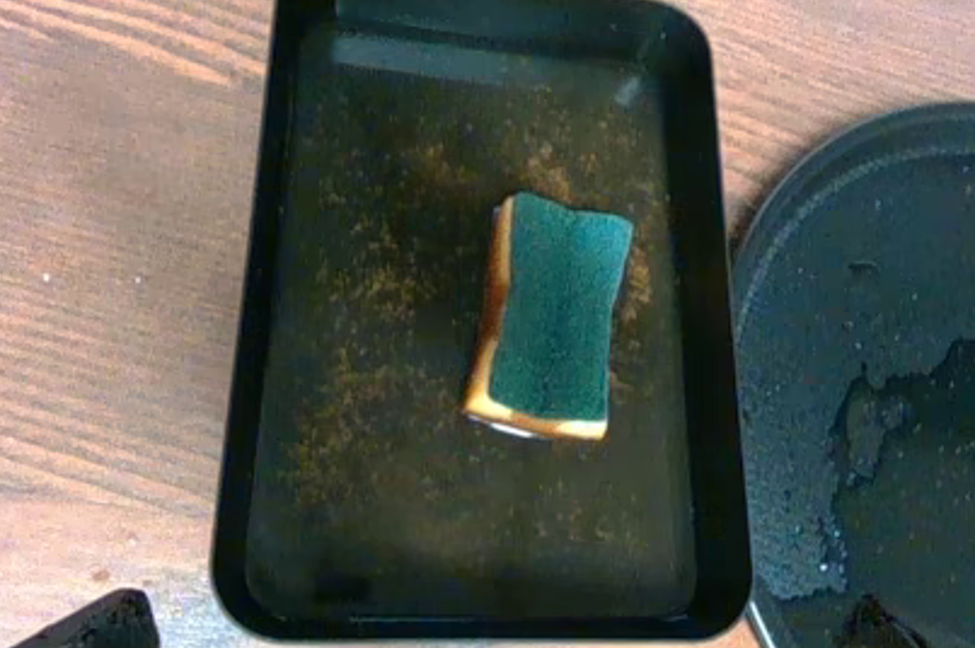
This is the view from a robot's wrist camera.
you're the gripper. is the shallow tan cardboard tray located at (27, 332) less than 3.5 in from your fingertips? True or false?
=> no shallow tan cardboard tray visible
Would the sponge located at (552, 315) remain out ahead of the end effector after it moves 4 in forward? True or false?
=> true
